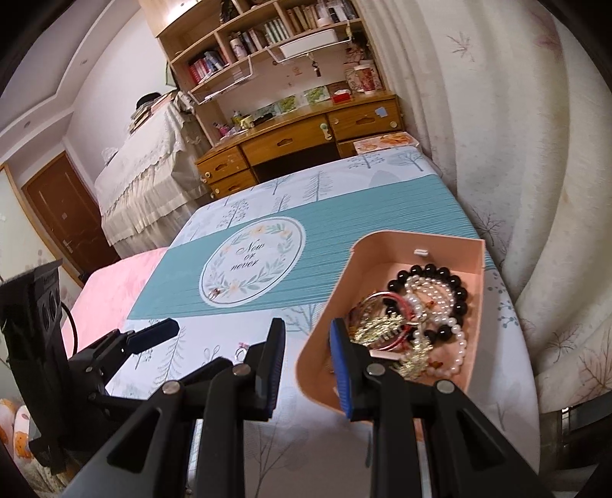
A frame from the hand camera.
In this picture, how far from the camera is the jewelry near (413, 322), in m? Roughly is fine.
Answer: About 0.17 metres.
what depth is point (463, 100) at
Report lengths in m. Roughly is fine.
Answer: The depth is 0.26 metres.
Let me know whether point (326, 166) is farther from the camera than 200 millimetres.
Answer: yes
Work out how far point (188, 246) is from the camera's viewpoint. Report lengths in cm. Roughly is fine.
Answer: Looks like 51 centimetres.
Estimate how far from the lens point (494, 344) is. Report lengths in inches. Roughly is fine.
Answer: Roughly 6 inches from the viewpoint.
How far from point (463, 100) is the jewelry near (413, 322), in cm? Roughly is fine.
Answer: Around 38 centimetres, point to point.
